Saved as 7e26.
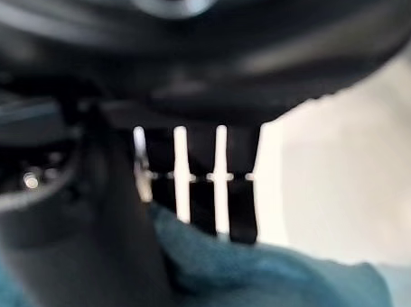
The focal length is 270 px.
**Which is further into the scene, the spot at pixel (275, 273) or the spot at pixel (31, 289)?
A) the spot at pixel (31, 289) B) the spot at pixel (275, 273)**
B

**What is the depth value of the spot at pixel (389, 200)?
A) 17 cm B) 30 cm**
B

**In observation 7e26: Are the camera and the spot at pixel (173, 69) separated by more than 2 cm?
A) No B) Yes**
B

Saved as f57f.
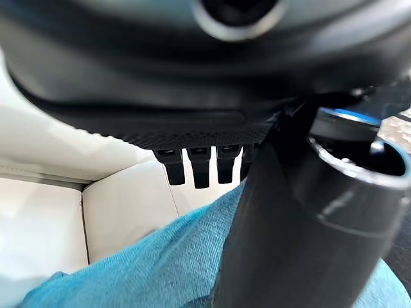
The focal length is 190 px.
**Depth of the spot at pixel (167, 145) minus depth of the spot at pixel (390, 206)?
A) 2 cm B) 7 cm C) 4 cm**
C

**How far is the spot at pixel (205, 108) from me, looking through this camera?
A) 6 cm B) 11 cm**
A

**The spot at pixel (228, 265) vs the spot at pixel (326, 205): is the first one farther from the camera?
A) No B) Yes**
B

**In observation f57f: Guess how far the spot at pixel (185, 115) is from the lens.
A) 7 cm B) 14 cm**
A

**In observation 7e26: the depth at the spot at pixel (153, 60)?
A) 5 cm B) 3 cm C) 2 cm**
A

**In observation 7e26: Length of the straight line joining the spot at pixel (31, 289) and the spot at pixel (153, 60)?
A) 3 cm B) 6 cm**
B

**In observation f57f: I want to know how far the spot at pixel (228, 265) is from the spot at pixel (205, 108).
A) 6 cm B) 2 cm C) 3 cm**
A

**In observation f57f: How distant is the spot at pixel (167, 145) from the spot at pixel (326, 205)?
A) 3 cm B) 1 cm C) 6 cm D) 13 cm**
C

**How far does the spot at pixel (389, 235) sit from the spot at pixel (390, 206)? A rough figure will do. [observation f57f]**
1 cm

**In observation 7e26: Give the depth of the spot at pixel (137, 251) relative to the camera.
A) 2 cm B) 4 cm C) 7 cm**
C

